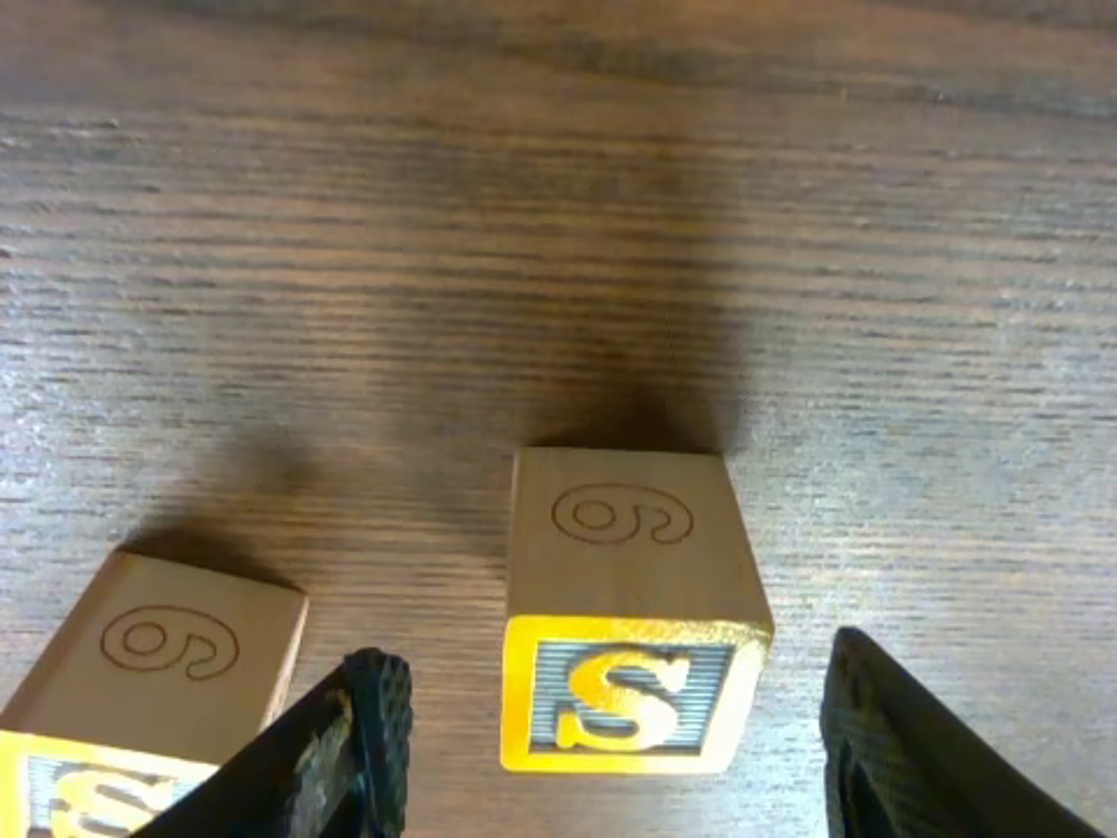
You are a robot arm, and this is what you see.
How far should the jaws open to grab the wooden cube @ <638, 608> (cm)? 3.1 cm
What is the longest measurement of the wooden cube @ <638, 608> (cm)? 4.3 cm
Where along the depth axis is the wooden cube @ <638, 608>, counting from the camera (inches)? 3.5 in
